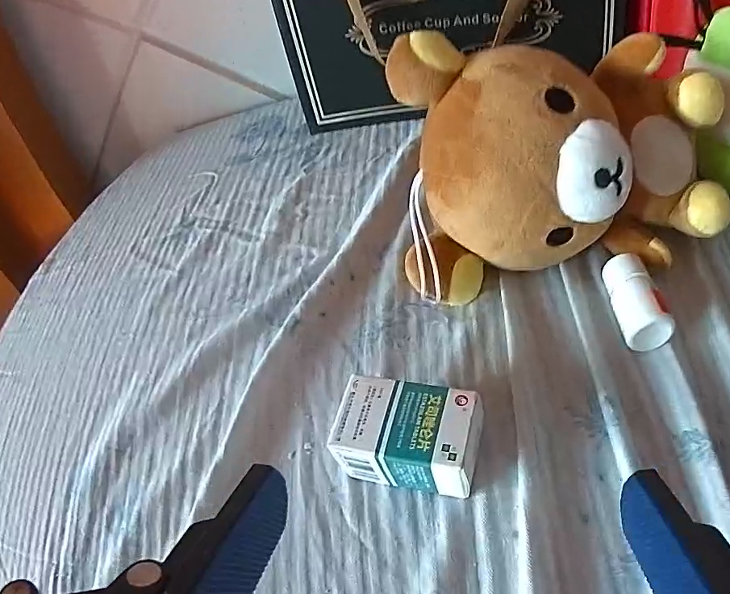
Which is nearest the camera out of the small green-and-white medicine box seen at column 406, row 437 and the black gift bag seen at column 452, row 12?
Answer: the small green-and-white medicine box
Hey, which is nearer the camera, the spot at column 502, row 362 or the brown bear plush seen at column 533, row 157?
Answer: the brown bear plush seen at column 533, row 157
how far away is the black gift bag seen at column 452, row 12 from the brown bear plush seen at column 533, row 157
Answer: 20.6 cm
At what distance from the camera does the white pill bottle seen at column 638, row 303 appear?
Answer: 21.8 cm
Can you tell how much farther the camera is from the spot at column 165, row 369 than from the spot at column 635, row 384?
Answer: 8.2 cm
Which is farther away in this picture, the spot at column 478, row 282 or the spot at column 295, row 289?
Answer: the spot at column 295, row 289
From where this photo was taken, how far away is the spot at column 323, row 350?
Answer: 27.5 cm
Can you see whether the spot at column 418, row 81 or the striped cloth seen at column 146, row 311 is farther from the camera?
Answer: the striped cloth seen at column 146, row 311
